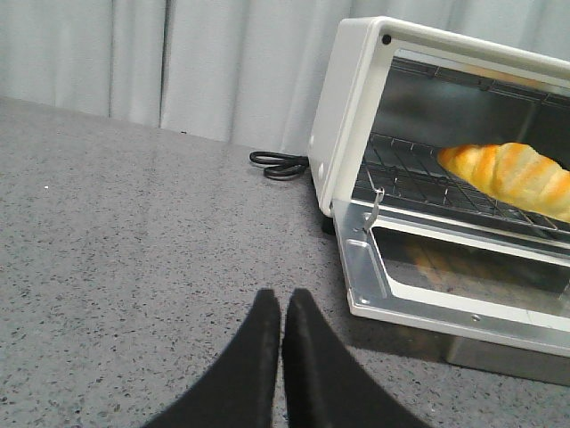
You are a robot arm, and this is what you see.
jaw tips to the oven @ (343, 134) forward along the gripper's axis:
285 mm
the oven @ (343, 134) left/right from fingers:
56 mm to the right
